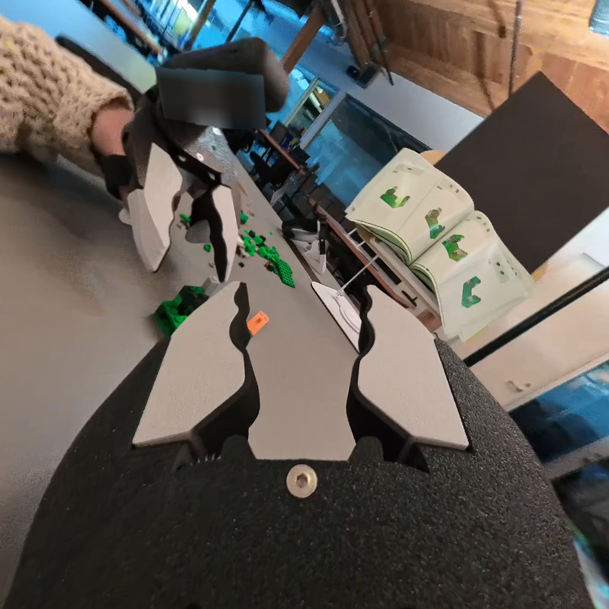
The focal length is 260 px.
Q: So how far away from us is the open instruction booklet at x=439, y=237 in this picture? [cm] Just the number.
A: 48.8
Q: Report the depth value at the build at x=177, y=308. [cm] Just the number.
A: 20.8
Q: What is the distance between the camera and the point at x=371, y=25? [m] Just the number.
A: 3.985
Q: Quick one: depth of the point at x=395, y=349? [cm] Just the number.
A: 8.6
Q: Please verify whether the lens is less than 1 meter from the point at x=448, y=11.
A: No
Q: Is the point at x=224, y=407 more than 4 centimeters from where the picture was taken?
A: Yes
